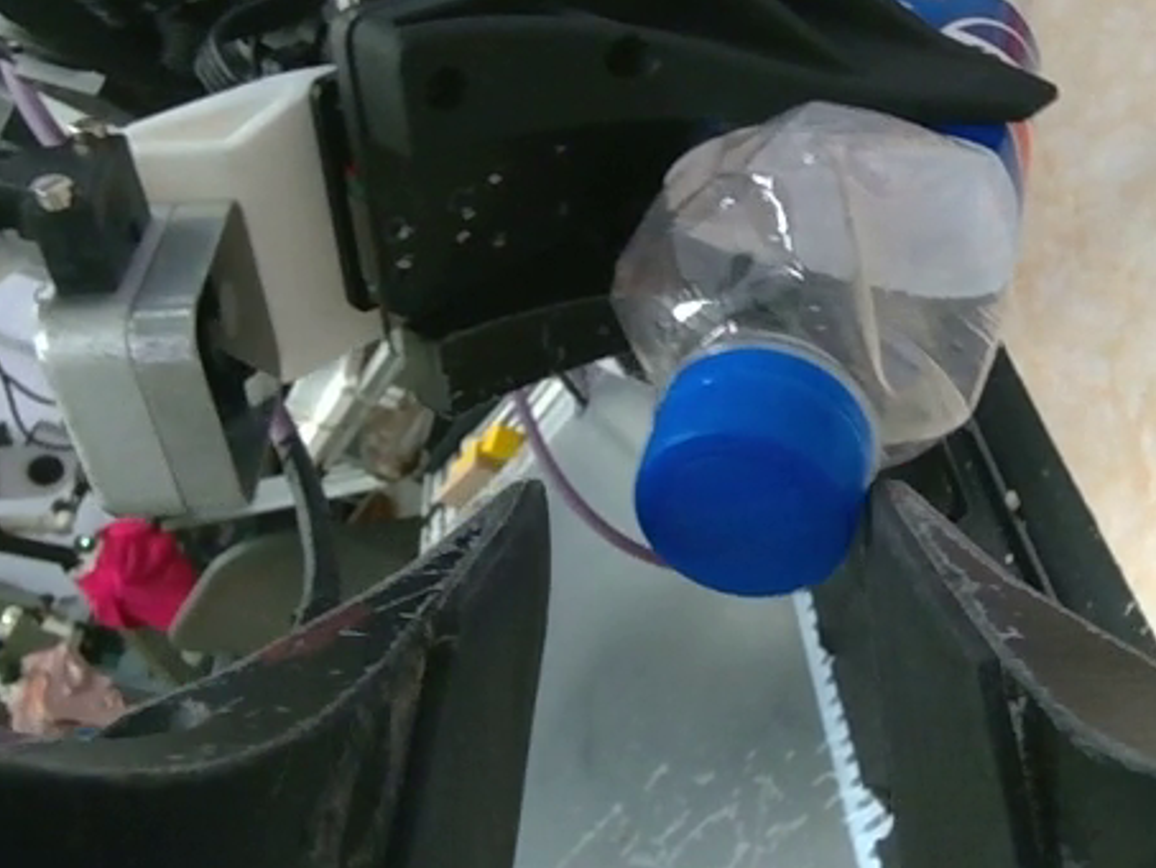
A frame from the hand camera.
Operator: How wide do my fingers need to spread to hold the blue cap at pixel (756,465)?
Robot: ~0.028 metres
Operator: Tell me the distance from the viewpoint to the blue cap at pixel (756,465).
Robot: ~0.137 metres
